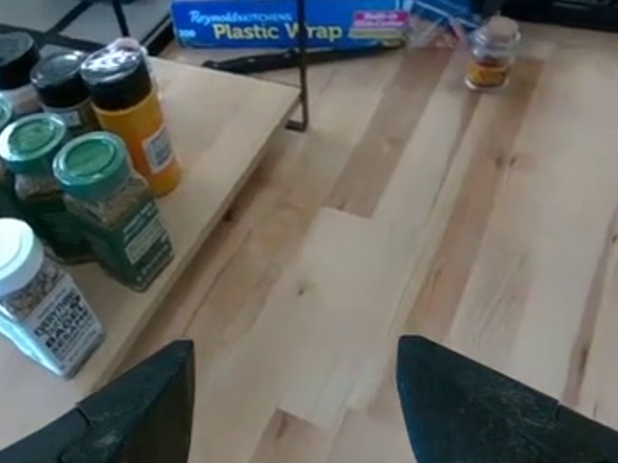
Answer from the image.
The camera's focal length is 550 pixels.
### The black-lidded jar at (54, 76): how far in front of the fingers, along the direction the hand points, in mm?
309 mm

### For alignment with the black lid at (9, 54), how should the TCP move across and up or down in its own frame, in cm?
18.0 cm left, 6.6 cm up

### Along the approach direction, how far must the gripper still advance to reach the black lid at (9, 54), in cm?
32.8 cm

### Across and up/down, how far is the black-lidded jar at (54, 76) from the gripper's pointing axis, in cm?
14.2 cm left, 5.1 cm up

